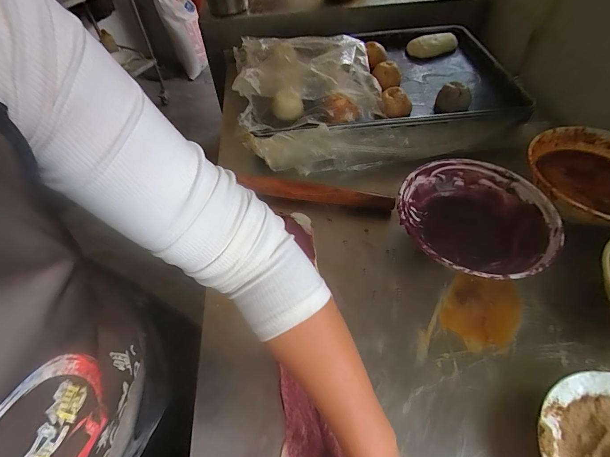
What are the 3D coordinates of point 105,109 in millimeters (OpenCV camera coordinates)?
(-115, -69, 174)

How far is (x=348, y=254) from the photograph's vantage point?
54.9 centimetres

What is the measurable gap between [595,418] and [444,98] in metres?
0.58

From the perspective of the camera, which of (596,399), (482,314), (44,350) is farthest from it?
(482,314)

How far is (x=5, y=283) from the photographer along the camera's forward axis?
0.14 metres

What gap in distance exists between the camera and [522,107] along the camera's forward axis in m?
0.64

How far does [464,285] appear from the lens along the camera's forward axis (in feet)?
1.62

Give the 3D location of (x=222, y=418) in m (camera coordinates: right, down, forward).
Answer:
(-0.112, 0.256, 0.414)

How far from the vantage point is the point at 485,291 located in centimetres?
48.4

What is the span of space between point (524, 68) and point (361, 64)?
48.8 centimetres

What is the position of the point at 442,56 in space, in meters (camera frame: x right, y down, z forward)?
(0.352, -0.442, 0.807)

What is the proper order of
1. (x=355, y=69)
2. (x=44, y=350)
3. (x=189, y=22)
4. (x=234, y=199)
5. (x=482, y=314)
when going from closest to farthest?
1. (x=44, y=350)
2. (x=234, y=199)
3. (x=482, y=314)
4. (x=355, y=69)
5. (x=189, y=22)

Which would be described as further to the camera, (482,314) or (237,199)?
(482,314)

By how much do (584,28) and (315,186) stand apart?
70.5 centimetres

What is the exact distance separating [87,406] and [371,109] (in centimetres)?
62.5

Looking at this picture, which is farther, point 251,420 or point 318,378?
point 251,420

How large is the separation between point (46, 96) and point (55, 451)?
202 mm

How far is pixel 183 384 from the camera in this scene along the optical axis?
35.72 inches

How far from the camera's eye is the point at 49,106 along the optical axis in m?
0.15

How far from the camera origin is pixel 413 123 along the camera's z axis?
626 millimetres

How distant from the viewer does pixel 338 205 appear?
0.59 metres

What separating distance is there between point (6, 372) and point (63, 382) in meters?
0.04

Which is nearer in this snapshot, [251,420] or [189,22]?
[251,420]
